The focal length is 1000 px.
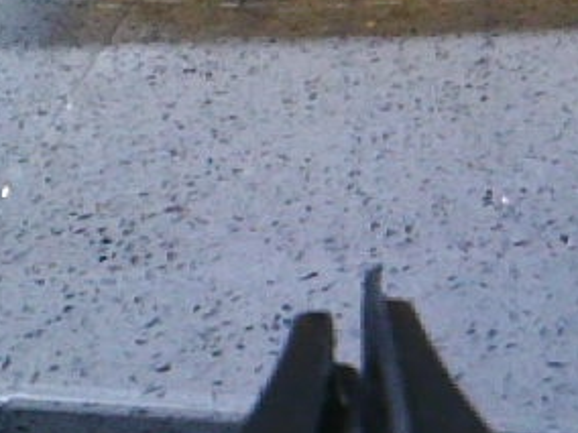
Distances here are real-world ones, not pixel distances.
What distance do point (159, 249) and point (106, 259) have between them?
0.011 m

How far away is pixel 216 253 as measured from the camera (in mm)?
216

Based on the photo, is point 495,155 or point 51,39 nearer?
point 495,155

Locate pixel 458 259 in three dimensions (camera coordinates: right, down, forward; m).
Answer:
(0.035, 0.009, 0.206)

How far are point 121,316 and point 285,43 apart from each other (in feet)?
0.345

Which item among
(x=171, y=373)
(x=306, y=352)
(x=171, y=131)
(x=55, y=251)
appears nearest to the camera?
(x=306, y=352)

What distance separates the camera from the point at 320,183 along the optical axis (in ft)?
0.755

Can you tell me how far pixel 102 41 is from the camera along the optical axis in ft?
0.951

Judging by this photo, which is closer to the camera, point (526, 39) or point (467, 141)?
point (467, 141)

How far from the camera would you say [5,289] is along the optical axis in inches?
8.45

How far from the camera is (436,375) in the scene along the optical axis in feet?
0.316

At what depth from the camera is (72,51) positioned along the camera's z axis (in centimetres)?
28.8

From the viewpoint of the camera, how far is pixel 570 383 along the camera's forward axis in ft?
0.589

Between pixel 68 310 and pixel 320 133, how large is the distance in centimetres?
7.5

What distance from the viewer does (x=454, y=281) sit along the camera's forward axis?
0.662 ft

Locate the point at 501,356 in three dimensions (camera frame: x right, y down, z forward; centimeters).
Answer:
(3.9, 2.6, 18.6)

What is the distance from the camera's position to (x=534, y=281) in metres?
0.199

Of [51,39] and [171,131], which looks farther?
[51,39]

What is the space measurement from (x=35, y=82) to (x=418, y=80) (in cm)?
10.5

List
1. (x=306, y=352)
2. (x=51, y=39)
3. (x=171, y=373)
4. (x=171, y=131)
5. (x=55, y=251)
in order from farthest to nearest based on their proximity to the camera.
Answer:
(x=51, y=39) → (x=171, y=131) → (x=55, y=251) → (x=171, y=373) → (x=306, y=352)

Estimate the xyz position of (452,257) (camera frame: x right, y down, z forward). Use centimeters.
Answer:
(3.4, 0.8, 20.7)

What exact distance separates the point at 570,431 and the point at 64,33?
19.1 cm

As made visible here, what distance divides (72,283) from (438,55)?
11.5 centimetres
